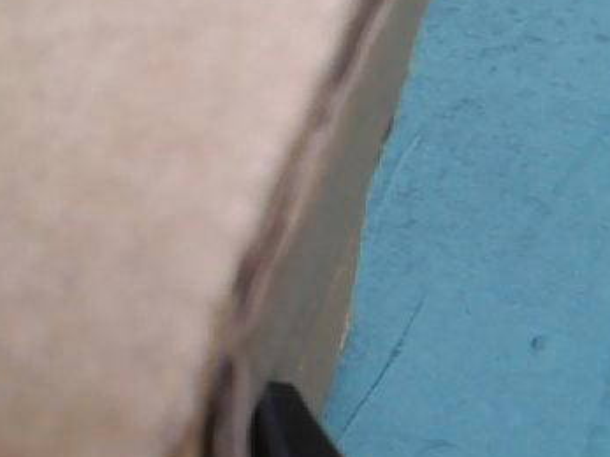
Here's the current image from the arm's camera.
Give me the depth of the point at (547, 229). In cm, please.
That's 25.5 centimetres.

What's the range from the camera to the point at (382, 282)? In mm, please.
I'd say 247 millimetres.

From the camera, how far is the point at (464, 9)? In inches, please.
Roughly 11.1 inches from the viewpoint.

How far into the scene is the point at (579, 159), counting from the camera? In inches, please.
Maybe 10.4 inches.

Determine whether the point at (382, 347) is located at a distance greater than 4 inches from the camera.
yes

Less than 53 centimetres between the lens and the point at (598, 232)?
yes

